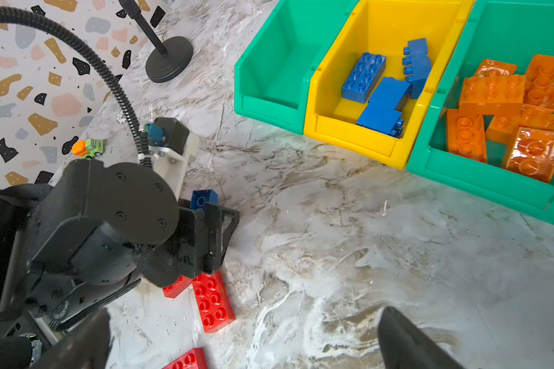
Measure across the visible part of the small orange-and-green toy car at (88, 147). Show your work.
Physical size ≈ 6.0 cm
Edges: (72, 147), (104, 148)
Size in pixels = √((104 - 72)² + (148 - 147)²) = 32 px
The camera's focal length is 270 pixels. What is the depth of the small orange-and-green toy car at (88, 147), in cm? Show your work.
Depth = focal length × physical size / size in pixels = 270 × 6.0 / 32 = 50.6 cm
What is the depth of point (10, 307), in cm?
16.3
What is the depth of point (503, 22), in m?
0.281
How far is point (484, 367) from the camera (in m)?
0.222
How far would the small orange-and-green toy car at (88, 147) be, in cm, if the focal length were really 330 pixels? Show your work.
Depth = focal length × physical size / size in pixels = 330 × 6.0 / 32 = 61.9 cm
